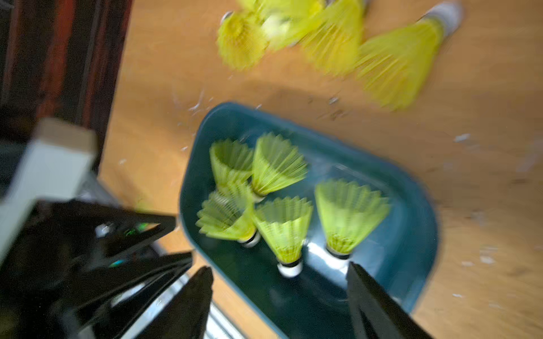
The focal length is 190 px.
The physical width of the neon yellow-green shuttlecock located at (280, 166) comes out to 2.2 in.
